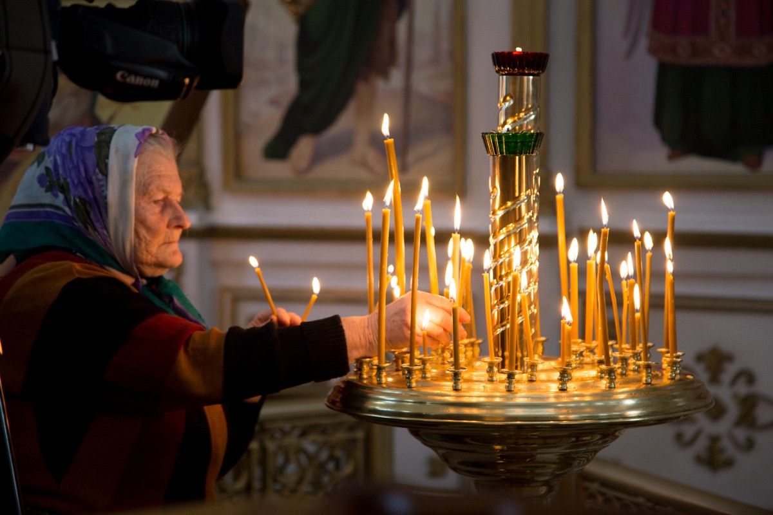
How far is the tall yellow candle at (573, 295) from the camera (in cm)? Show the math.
Endpoints: (573, 238), (573, 340)
Physical size ~ 11.2 cm
Size in the image = 340 - 238 = 102 px
Focal length ~ 2430 px
Distance from the camera = focal length * physical size / size in the image = 2430 * 11.2 / 102 = 266.8 cm
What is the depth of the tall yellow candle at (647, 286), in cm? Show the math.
Endpoints: (646, 231), (648, 341)
Physical size ~ 11.7 cm
Size in the image = sqrt((648 - 646)**2 + (341 - 231)**2) = 110 px
Distance from the camera = focal length * physical size / size in the image = 2430 * 11.7 / 110 = 258.5 cm
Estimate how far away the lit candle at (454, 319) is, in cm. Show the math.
Endpoints: (452, 279), (457, 370)
Physical size ~ 9.3 cm
Size in the image = sqrt((457 - 452)**2 + (370 - 279)**2) = 91 px
Distance from the camera = focal length * physical size / size in the image = 2430 * 9.3 / 91 = 248.3 cm
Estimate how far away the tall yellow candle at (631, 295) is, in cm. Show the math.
Endpoints: (631, 254), (632, 350)
Physical size ~ 10.2 cm
Size in the image = sqrt((632 - 631)**2 + (350 - 254)**2) = 96 px
Distance from the camera = focal length * physical size / size in the image = 2430 * 10.2 / 96 = 258.2 cm
